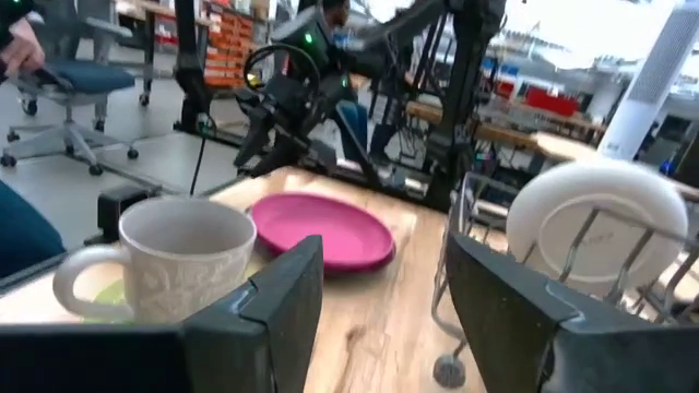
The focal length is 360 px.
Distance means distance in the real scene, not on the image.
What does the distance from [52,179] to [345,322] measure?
2.885 meters

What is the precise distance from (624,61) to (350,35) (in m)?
5.130

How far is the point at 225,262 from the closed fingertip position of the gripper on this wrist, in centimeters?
19.3

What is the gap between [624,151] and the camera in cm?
203.9

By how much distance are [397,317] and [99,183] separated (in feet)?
9.076

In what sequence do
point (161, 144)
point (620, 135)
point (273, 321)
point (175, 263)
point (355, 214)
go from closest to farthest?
point (273, 321) < point (175, 263) < point (355, 214) < point (620, 135) < point (161, 144)

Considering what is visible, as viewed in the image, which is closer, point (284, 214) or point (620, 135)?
point (284, 214)

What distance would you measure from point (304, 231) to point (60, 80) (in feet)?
10.074

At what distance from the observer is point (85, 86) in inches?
105.88

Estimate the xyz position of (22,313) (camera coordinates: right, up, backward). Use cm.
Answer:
(-26.4, -9.6, -28.7)

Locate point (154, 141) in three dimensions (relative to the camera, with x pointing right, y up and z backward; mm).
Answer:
(-1934, 549, -3548)

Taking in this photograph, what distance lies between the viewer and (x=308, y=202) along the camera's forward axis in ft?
1.875

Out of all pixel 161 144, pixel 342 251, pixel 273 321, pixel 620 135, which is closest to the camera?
pixel 273 321

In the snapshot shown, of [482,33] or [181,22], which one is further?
[181,22]

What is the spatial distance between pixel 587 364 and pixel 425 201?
737 millimetres

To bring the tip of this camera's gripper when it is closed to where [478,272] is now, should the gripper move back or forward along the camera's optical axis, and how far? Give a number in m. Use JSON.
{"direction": "back", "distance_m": 0.027}

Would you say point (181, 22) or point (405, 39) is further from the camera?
point (181, 22)

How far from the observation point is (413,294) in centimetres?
44.7

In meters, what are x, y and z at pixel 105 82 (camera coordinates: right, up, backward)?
(-1.928, 0.906, -2.808)

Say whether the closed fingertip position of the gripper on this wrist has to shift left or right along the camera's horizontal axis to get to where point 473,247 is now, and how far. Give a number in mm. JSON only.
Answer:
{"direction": "right", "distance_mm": 22}

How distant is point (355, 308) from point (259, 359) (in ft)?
1.152

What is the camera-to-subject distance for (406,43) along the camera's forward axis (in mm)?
549

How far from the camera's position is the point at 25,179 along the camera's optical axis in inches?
91.96

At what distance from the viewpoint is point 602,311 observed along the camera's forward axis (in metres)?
0.060

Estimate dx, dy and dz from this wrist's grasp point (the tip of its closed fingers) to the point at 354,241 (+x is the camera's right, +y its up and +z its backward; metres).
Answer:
(0.000, -0.047, -0.401)

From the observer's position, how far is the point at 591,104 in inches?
173.59

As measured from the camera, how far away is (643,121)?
1.957 meters
